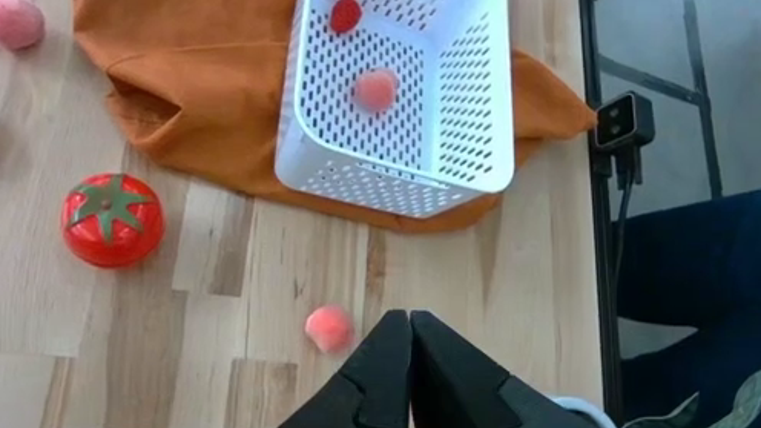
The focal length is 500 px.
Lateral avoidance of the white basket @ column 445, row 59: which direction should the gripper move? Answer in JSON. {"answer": "left"}
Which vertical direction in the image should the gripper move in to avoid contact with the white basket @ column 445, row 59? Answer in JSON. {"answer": "down"}
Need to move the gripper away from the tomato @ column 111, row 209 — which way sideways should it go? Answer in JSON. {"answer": "right"}
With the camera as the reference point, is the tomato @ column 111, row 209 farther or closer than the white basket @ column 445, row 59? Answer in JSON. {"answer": "closer"}
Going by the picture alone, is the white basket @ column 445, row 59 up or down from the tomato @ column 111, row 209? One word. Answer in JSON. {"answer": "up"}
